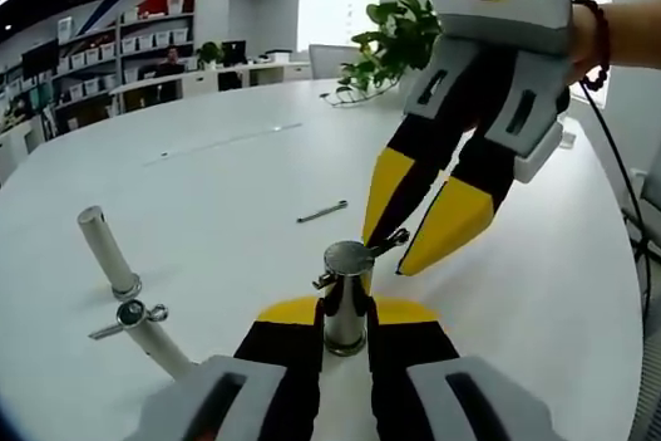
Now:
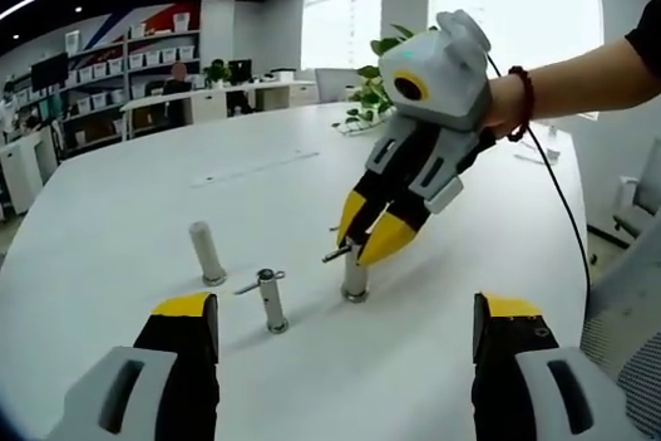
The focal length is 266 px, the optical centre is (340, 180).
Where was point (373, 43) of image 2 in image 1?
[369, 8]
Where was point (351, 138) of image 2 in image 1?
[342, 110]
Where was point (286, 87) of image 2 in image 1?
[281, 68]
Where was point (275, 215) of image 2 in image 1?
[226, 199]
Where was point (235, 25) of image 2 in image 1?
[230, 7]
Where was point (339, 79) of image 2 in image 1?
[334, 57]
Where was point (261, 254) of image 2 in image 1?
[193, 256]
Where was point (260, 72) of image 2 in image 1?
[254, 53]
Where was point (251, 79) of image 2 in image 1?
[245, 61]
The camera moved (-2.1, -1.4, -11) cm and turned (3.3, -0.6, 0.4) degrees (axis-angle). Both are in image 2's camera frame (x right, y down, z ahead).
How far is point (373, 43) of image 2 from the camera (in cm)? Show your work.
Same point in image 1: (369, 8)
Lens distortion: too large to triangulate
Depth ≈ 82.5 cm
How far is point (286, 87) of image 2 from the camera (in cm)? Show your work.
Same point in image 1: (281, 68)
Lens distortion: too large to triangulate
Depth ≈ 331.5 cm
